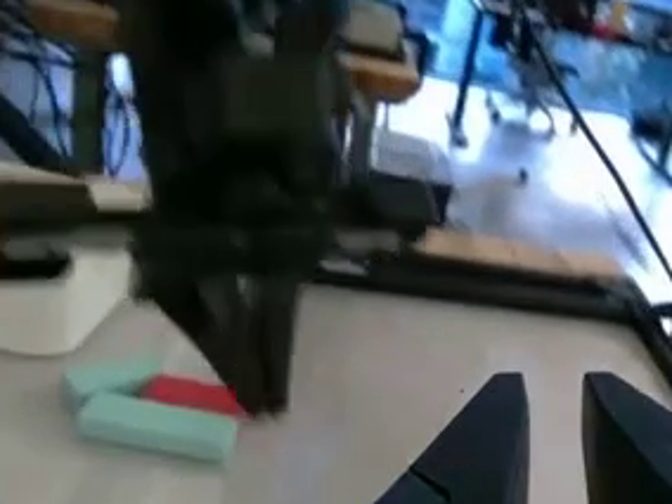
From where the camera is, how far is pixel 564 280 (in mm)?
780

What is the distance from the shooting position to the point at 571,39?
407.1cm

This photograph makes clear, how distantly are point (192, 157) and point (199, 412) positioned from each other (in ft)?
0.775

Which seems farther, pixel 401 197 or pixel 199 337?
pixel 401 197

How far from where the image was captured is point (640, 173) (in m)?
4.141

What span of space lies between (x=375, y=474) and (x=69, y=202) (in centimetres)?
27.7

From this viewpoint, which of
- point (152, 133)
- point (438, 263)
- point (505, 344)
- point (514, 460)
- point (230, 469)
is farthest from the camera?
point (438, 263)

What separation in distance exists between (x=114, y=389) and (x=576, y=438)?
325 mm

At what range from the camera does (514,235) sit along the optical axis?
308.4cm

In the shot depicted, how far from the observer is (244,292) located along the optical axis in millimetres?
334

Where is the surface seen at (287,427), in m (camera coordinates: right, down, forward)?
(-0.031, 0.118, 0.534)

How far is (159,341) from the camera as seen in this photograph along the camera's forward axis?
610mm

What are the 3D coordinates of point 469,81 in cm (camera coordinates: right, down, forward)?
(73.3, -92.8, 418.6)

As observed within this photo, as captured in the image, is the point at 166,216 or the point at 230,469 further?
the point at 230,469

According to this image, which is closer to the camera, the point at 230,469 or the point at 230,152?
the point at 230,152

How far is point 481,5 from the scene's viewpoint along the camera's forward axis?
394.1cm

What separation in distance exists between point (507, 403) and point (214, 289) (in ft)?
0.794

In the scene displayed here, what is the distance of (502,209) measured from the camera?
10.892ft

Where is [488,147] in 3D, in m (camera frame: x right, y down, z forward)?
(0.818, -0.557, 4.081)

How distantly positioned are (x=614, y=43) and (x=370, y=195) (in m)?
4.119

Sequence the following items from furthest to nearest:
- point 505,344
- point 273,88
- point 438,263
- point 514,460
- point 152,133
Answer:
point 438,263
point 505,344
point 152,133
point 273,88
point 514,460

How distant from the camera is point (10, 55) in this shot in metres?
1.721

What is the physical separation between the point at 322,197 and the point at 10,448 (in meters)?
0.271
